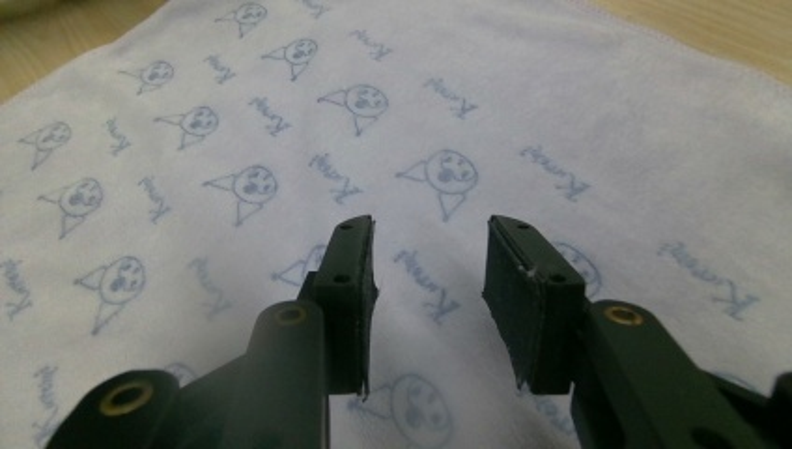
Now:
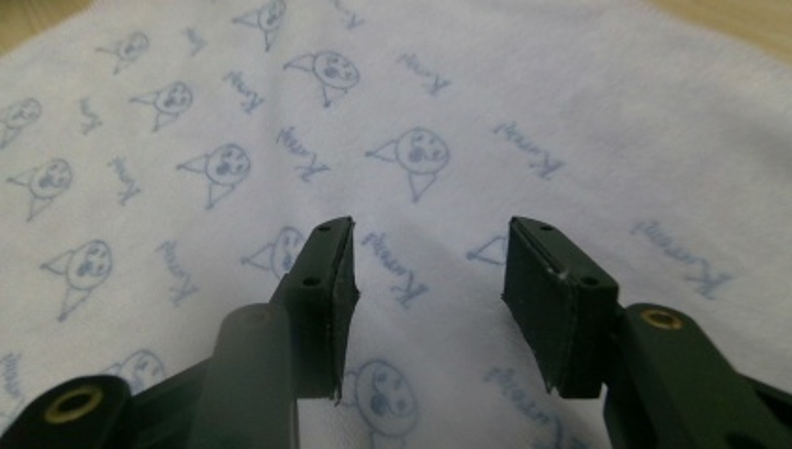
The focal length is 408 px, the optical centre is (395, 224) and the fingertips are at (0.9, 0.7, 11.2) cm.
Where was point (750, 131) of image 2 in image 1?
[771, 157]
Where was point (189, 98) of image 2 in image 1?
[215, 121]
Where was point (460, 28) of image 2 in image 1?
[485, 55]
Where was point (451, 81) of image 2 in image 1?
[477, 105]
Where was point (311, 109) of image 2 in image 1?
[343, 138]
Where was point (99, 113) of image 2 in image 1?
[127, 134]
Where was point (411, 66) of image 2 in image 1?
[439, 90]
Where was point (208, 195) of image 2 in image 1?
[236, 212]
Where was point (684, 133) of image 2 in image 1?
[707, 158]
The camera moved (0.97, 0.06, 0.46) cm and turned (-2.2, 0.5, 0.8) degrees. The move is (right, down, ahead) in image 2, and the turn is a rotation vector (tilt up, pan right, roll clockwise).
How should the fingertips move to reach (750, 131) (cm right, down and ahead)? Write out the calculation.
Match in image 1: (771, 157)
Lens distortion: small
With the camera's turn undone = (771, 157) rotated by (2.2, -0.5, -0.8) degrees = (766, 136)
Parallax in x = 766 - 750 = 16 px
Pixels from centre = 766 - 395 = 371 px
Depth = (focal length * move right - pixels from centre * move ahead) / parallax = (408 * 0.97 - 371 * 0.46) / 16 = (395.76 - 170.66) / 16 = 225.1 / 16 = 14.1 cm
Right of the camera = (x - centre x) * depth / focal length = (750 - 395) * 14.1 / 408 = 12.3 cm
Down from the camera = (y - centre y) * depth / focal length = (131 - 224) * 14.1 / 408 = -3.2 cm
From the fingertips = (right, down, depth) - fingertips = (12.3, -3.2, 14.1) - (0.9, 0.7, 11.2) = (11.4, -3.9, 2.9) cm
Between the fingers? no
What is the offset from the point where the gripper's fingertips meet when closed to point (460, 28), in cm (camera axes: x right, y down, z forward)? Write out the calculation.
Match in image 1: (485, 55)
Lens distortion: small
With the camera's turn undone = (485, 55) rotated by (2.2, -0.5, -0.8) degrees = (480, 35)
Parallax in x = 480 - 460 = 20 px
Pixels from centre = 480 - 395 = 85 px
Depth = (focal length * move right - pixels from centre * move ahead) / parallax = (408 * 0.97 - 85 * 0.46) / 20 = (395.76 - 39.1) / 20 = 356.66 / 20 = 17.8 cm
Right of the camera = (x - centre x) * depth / focal length = (460 - 395) * 17.8 / 408 = 2.8 cm
Down from the camera = (y - centre y) * depth / focal length = (28 - 224) * 17.8 / 408 = -8.6 cm
From the fingertips = (right, down, depth) - fingertips = (2.8, -8.6, 17.8) - (0.9, 0.7, 11.2) = (1.9, -9.3, 6.6) cm
Between the fingers? no
